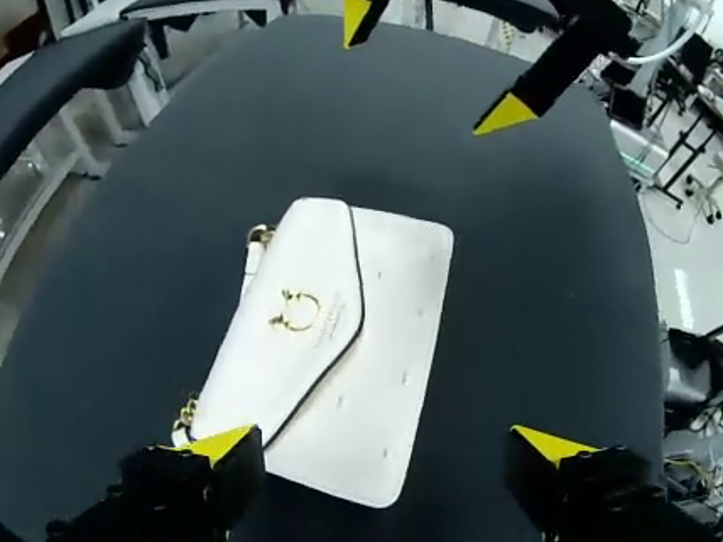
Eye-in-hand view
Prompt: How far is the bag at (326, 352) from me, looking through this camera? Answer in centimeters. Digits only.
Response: 20.6

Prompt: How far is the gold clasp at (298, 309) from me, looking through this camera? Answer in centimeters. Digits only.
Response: 22.2

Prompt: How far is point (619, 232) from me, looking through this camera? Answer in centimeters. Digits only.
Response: 36.9

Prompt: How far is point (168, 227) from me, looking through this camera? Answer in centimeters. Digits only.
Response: 32.5

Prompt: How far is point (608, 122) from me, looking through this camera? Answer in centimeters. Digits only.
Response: 52.3

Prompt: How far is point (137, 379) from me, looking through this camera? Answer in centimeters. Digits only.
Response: 24.6

